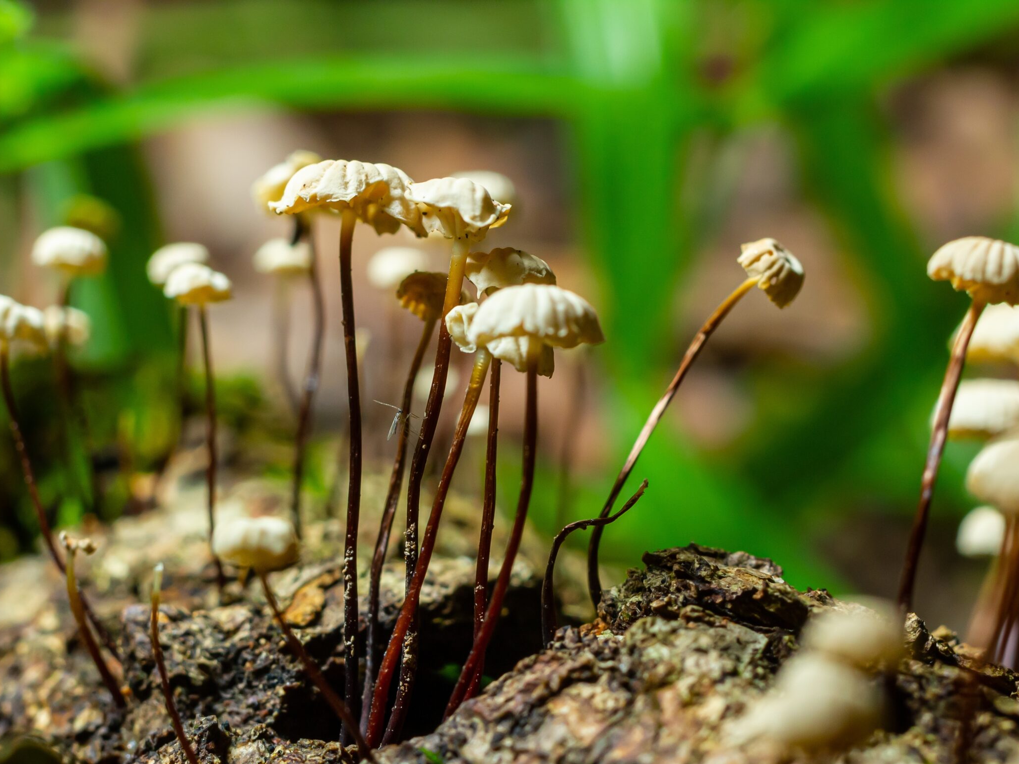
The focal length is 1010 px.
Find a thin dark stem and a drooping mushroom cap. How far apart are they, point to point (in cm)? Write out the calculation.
Thin dark stem: at (392, 512), depth ≈ 8.4 cm
Drooping mushroom cap: at (353, 193), depth ≈ 7.0 cm
Offset across the image ≈ 2.3 cm
Depth offset = 8.4 - 7.0 = 1.4 cm
Straight-line distance = √(offset across the image² + depth offset²) = √(2.3² + 1.4²) = 2.7 cm
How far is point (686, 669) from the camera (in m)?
0.063
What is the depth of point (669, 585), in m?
0.071
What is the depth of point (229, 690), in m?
0.082
